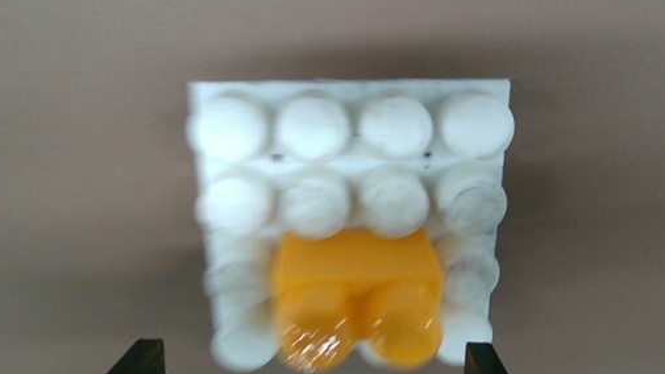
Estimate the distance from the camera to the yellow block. 18.9 centimetres.
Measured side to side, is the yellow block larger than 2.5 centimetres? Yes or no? Yes.
